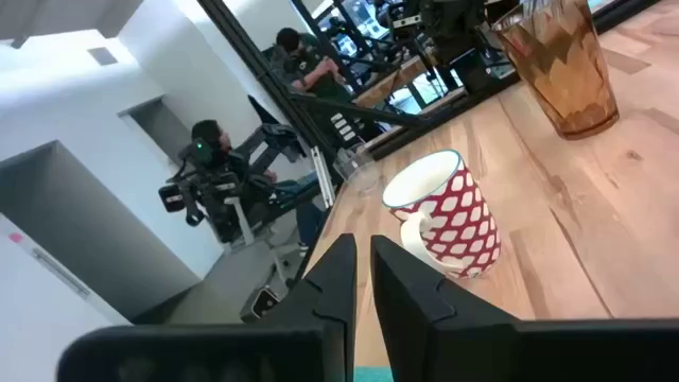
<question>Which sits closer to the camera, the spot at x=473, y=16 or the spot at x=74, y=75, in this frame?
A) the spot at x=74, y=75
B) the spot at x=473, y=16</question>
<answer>B) the spot at x=473, y=16</answer>
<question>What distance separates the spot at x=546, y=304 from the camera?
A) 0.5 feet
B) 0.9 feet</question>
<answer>B) 0.9 feet</answer>
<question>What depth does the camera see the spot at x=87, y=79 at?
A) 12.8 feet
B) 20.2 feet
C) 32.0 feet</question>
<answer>A) 12.8 feet</answer>
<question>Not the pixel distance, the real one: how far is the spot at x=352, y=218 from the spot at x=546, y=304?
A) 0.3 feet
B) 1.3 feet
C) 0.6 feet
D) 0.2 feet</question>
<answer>B) 1.3 feet</answer>
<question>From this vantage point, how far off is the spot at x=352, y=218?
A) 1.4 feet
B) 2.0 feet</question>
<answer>B) 2.0 feet</answer>
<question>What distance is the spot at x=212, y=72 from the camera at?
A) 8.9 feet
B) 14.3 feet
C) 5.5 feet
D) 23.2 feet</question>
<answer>B) 14.3 feet</answer>
